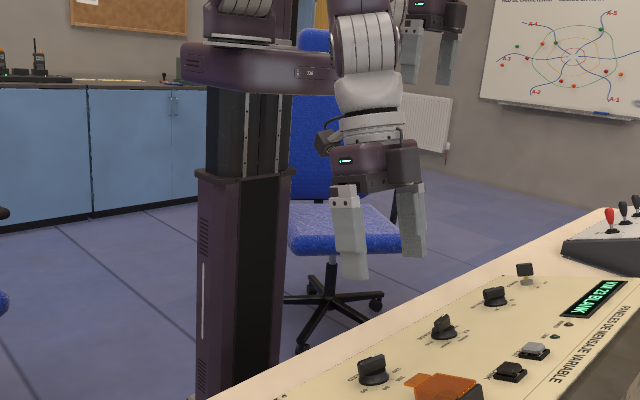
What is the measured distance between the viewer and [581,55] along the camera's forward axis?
4497 millimetres

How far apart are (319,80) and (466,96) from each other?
4797 mm

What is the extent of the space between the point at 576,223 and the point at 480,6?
419.1cm

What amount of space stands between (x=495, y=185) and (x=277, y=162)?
4.495 m

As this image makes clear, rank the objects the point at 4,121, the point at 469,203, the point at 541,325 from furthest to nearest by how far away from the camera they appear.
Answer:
the point at 469,203
the point at 4,121
the point at 541,325

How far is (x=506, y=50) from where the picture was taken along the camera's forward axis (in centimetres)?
496.8

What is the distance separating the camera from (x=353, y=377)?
2.044 ft

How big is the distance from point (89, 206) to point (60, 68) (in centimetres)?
102.6

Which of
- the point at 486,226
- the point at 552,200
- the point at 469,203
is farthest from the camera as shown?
the point at 552,200

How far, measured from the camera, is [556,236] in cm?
142.2

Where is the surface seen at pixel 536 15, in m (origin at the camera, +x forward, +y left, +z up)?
(4.720, -2.052, 1.749)

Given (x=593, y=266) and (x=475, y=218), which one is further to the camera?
(x=475, y=218)

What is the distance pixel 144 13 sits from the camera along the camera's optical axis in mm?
3779

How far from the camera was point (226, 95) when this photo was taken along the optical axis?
1.094 m

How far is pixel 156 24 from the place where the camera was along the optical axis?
3866mm

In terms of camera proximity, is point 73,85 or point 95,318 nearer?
point 95,318

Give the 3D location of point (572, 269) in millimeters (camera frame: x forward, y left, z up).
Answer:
(1189, -603, -166)

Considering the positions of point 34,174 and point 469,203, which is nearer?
point 34,174

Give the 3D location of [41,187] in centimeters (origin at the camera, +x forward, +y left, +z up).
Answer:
(304.4, 170.2, 7.6)

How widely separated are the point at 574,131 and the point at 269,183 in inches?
168.42

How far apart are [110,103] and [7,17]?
2.791 ft

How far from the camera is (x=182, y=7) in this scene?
3.980 meters

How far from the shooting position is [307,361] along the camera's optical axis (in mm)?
748
